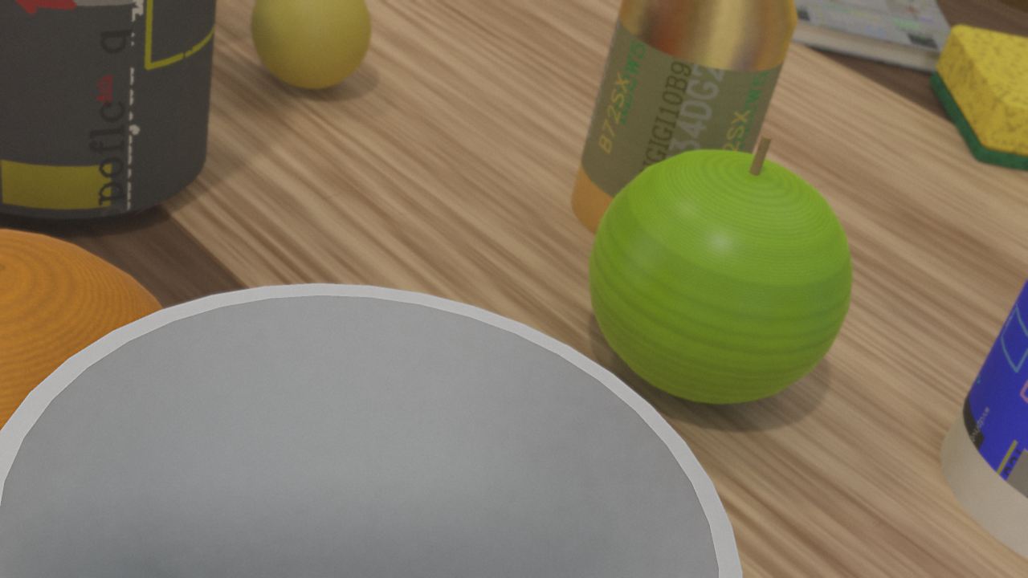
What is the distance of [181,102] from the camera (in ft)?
1.081

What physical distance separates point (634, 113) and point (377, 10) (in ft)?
0.557

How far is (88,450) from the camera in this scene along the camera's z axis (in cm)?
16.9

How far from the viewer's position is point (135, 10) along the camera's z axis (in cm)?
30.2

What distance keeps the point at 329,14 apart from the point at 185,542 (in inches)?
9.34

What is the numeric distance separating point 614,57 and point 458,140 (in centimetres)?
7.4

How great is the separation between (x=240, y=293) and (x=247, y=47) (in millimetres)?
281

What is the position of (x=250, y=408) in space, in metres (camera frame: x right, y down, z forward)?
(-0.040, 0.018, 0.191)

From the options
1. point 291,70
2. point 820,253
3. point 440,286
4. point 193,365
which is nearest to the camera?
point 193,365

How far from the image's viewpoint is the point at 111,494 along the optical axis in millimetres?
179

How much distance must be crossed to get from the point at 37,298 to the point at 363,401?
56 mm

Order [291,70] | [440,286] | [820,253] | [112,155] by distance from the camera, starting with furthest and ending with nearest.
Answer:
[291,70] > [440,286] > [112,155] > [820,253]

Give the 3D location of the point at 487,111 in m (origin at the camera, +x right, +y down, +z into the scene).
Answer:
(-0.009, -0.062, 0.438)

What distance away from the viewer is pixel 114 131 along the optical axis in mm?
317

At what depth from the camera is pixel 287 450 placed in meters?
0.199

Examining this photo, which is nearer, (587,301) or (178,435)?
(178,435)

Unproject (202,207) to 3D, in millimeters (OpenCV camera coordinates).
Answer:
(-88, -23, 353)

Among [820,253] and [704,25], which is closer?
[820,253]

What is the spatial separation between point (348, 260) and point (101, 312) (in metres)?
0.141

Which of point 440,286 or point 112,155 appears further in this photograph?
point 440,286

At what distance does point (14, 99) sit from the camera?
30.4 cm

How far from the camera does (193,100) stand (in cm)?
33.6

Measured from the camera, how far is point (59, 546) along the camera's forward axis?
17.0 centimetres
